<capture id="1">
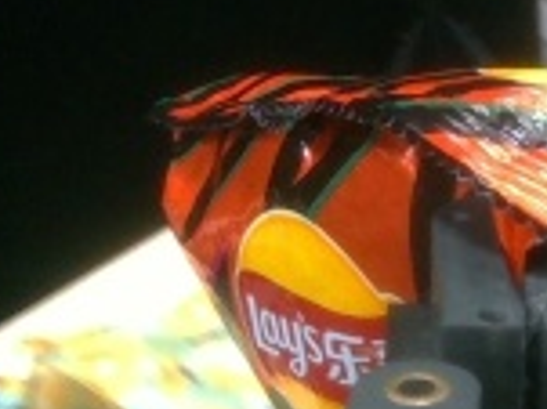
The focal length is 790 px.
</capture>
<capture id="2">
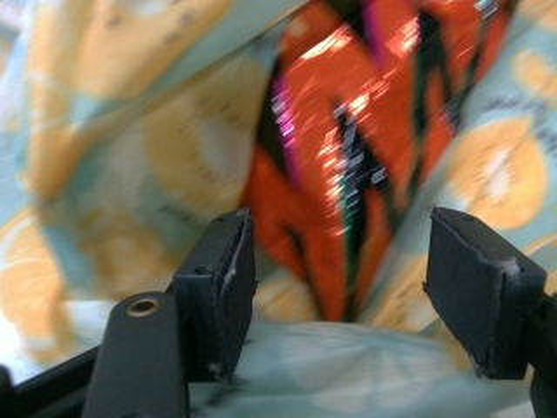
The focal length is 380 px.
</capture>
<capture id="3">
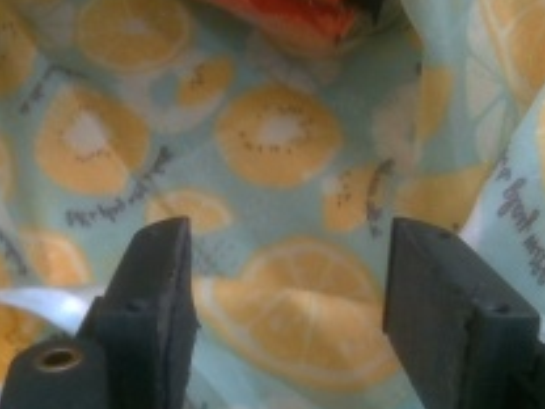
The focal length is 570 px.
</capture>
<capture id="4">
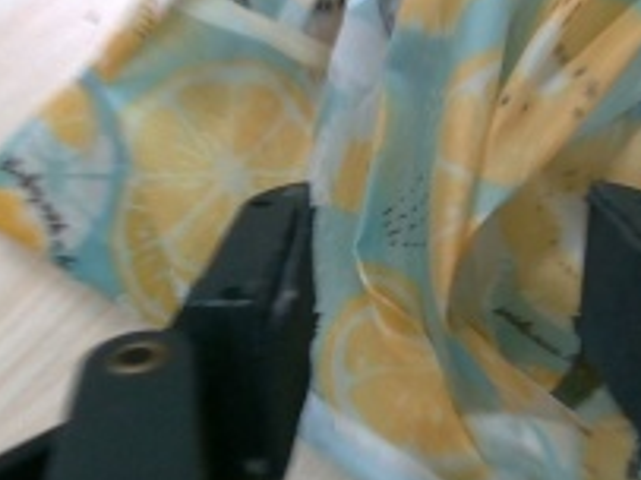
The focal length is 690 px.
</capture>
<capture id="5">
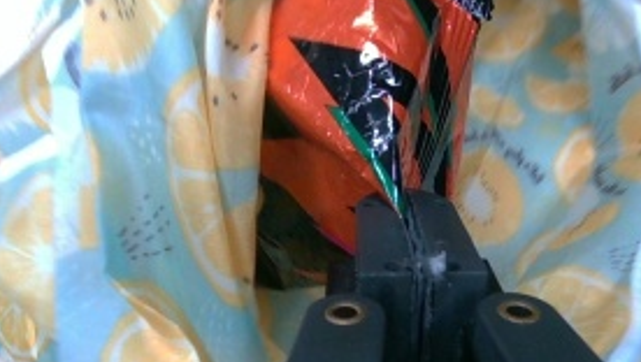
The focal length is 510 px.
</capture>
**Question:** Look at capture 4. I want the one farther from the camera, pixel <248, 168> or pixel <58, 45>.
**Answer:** pixel <58, 45>

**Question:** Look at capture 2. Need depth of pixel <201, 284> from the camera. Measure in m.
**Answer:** 0.07

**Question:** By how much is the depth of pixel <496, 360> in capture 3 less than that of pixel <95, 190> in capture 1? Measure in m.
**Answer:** 1.29

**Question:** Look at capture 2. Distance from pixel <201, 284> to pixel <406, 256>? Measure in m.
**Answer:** 0.10

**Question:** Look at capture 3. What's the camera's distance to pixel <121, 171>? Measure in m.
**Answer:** 0.21

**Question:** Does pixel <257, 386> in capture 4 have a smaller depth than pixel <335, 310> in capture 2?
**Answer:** yes

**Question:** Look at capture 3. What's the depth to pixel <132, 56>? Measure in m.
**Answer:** 0.20

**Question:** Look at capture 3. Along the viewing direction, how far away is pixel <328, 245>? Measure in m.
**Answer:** 0.19

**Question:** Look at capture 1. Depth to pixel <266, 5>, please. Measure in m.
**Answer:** 1.41

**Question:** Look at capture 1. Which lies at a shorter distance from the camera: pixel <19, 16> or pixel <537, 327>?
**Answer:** pixel <537, 327>

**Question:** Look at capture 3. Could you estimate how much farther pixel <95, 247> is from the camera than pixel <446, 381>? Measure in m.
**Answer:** 0.12

